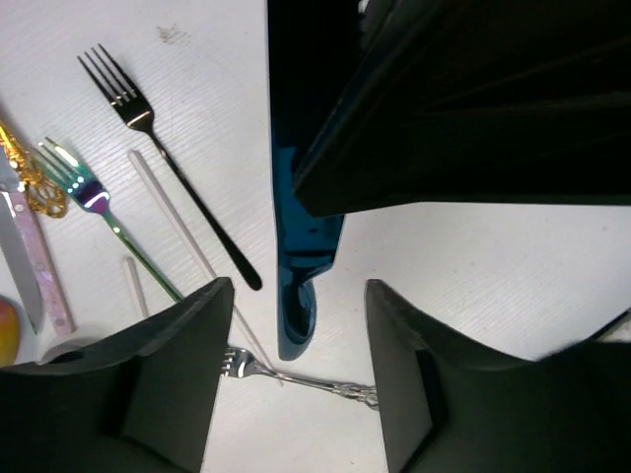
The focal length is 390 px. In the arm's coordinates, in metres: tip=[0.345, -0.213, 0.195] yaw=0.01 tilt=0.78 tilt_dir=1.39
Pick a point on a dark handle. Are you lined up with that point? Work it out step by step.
Dark handle: pixel (246, 270)
Where the gripper would land if lowered vertically: (266, 237)
Gap right in the image ≈ -0.017 m
Gap up in the image ≈ -0.028 m
Image right, in the arm's axes = (cos(yaw), sin(yaw)) = (cos(0.01), sin(0.01)) = (1.000, 0.010)
Image up, in the arm's axes = (-sin(yaw), cos(yaw)) = (-0.010, 1.000)
Move = gap right × image right + gap up × image up = -0.017 × (1.000, 0.010) + (-0.028) × (-0.010, 1.000) = (-0.017, -0.028) m
Target = tip + move = (0.345, -0.213) + (-0.017, -0.028) = (0.328, -0.241) m
Length of the move = √((-0.017)² + (-0.028)²) = 0.033 m
Lined up (within 0.02 m)? 0.033 ≥ 0.02, so no
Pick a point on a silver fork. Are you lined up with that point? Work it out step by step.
Silver fork: pixel (240, 364)
Where the gripper would land if lowered vertically: (266, 237)
Gap right in the image ≈ -0.025 m
Gap up in the image ≈ -0.111 m
Image right, in the arm's axes = (cos(yaw), sin(yaw)) = (cos(0.01), sin(0.01)) = (1.000, 0.010)
Image up, in the arm's axes = (-sin(yaw), cos(yaw)) = (-0.010, 1.000)
Move = gap right × image right + gap up × image up = -0.025 × (1.000, 0.010) + (-0.111) × (-0.010, 1.000) = (-0.024, -0.111) m
Target = tip + move = (0.345, -0.213) + (-0.024, -0.111) = (0.321, -0.324) m
Length of the move = √((-0.024)² + (-0.111)²) = 0.114 m
Lined up (within 0.02 m)? 0.114 ≥ 0.02, so no
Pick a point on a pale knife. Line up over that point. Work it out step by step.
Pale knife: pixel (23, 243)
Where the gripper would land if lowered vertically: (266, 237)
Gap right in the image ≈ -0.185 m
Gap up in the image ≈ -0.002 m
Image right, in the arm's axes = (cos(yaw), sin(yaw)) = (cos(0.01), sin(0.01)) = (1.000, 0.010)
Image up, in the arm's axes = (-sin(yaw), cos(yaw)) = (-0.010, 1.000)
Move = gap right × image right + gap up × image up = -0.185 × (1.000, 0.010) + (-0.002) × (-0.010, 1.000) = (-0.185, -0.004) m
Target = tip + move = (0.345, -0.213) + (-0.185, -0.004) = (0.160, -0.217) m
Length of the move = √((-0.185)² + (-0.004)²) = 0.185 m
Already lined up (within 0.02 m)? 0.185 ≥ 0.02, so no
